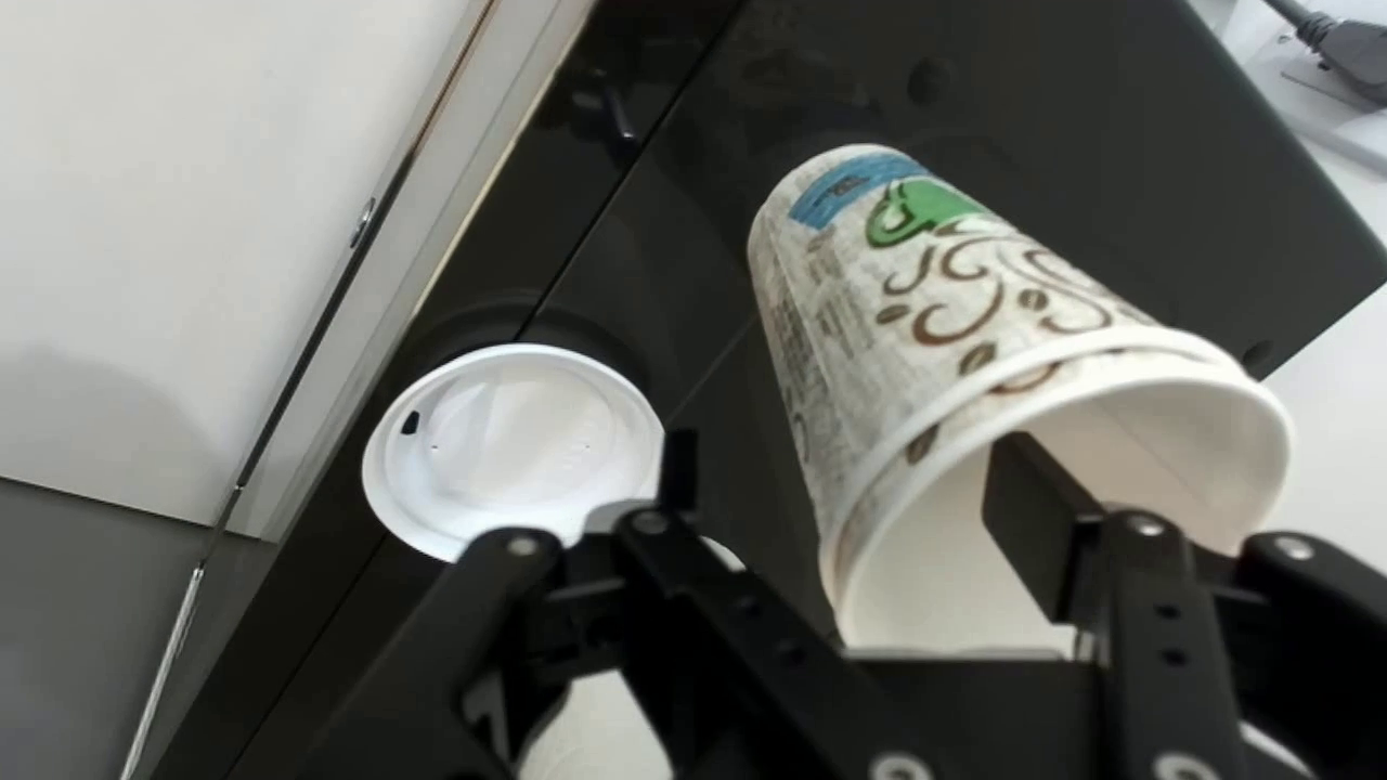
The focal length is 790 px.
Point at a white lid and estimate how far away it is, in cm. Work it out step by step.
Position in the image: (520, 444)
Endpoints: (361, 469), (661, 427)
Apparent size = sqrt((661 - 361)**2 + (469 - 427)**2) = 303 px
Actual size ~ 9.2 cm
Depth = focal length * actual size / apparent size = 790 * 9.2 / 303 = 24.0 cm
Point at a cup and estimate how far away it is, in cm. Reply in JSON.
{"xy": [932, 291], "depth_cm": 15.4}
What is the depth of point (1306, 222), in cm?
27.6
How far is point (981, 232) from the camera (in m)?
0.17
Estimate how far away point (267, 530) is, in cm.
31.3
